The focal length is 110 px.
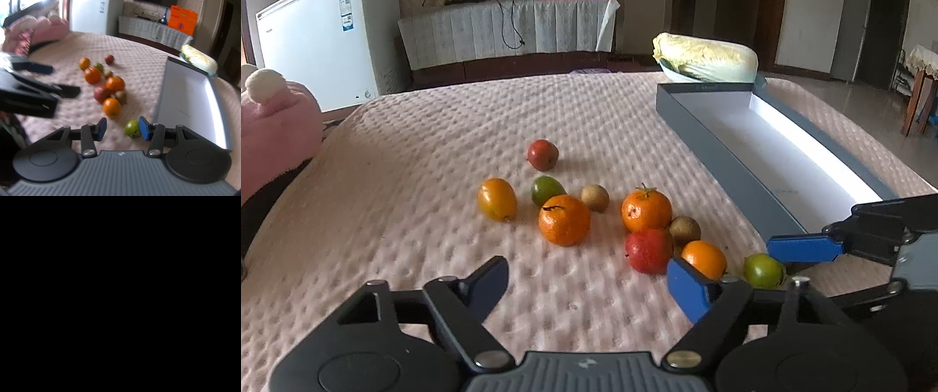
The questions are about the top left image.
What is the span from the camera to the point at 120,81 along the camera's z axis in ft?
0.76

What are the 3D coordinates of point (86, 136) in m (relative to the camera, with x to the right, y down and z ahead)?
(-0.026, 0.032, 0.074)

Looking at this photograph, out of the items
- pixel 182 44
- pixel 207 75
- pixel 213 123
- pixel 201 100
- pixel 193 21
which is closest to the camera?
pixel 213 123

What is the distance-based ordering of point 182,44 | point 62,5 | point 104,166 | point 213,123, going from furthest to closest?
point 62,5
point 182,44
point 213,123
point 104,166

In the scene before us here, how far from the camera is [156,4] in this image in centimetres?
151.5

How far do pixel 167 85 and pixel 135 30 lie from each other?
5.617 ft

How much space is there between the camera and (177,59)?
351 millimetres

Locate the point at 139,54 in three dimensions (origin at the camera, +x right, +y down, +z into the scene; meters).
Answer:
(0.070, -0.153, 0.432)

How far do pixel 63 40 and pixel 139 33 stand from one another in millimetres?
1511

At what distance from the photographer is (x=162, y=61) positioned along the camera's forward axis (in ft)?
1.36

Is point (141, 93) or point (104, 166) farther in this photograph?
point (141, 93)

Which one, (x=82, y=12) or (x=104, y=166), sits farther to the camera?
(x=82, y=12)

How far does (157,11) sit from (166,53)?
1781 mm

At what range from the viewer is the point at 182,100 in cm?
25.3

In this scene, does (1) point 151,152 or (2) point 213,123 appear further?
(2) point 213,123

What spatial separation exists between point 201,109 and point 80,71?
1.128ft

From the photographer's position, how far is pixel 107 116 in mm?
198

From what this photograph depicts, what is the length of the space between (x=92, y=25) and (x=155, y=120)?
2005mm

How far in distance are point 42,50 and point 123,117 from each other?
0.46m

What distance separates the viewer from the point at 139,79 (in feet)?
0.98

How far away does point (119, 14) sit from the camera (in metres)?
1.74

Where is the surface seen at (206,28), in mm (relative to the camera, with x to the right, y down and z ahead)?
(1498, -1141, 1309)

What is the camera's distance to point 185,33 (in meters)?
1.32
